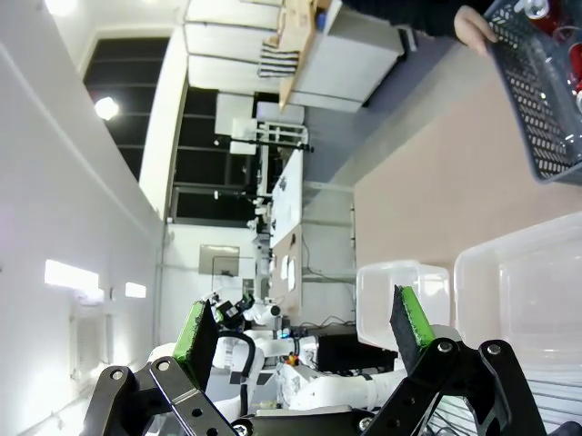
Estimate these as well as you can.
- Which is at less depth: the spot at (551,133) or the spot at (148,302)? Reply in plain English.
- Of the spot at (551,133) and the spot at (148,302), the shallower in depth is the spot at (551,133).
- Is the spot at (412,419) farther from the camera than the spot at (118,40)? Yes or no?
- No.
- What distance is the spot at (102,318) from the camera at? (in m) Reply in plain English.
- Measured from the camera, the spot at (102,318) is 2.79 m away.
